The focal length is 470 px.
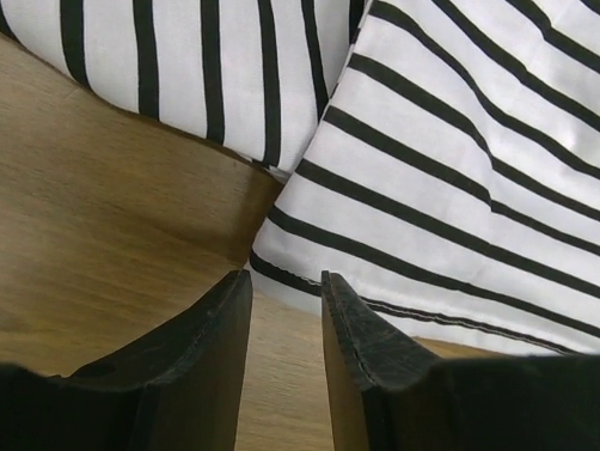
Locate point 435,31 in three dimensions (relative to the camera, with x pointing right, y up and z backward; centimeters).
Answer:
(4.6, 6.5, -15.8)

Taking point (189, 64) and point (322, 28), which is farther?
point (322, 28)

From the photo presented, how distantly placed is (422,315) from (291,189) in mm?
80

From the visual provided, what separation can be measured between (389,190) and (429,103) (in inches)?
1.29

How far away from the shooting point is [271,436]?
0.634 ft

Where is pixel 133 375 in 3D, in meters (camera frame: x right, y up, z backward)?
(-0.025, -0.023, -0.070)

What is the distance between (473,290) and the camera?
190 millimetres

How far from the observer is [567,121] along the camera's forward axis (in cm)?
19.6

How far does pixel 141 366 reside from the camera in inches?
2.96

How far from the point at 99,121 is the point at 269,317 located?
92 millimetres

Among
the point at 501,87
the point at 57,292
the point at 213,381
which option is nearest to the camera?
the point at 213,381

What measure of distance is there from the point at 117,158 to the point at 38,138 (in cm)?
2.3

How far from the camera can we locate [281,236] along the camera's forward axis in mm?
158

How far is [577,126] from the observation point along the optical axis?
197 mm

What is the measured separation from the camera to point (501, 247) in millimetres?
191

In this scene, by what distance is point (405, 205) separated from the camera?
0.166m

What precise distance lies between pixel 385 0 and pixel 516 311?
0.474 ft

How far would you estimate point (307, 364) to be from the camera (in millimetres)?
192

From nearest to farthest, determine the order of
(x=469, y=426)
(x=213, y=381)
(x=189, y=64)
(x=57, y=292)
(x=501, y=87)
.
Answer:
(x=469, y=426) → (x=213, y=381) → (x=189, y=64) → (x=57, y=292) → (x=501, y=87)

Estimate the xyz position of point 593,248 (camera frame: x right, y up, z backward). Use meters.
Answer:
(0.139, -0.011, -0.218)

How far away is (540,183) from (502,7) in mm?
75

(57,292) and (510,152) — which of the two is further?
(510,152)

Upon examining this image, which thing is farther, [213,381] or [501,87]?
[501,87]
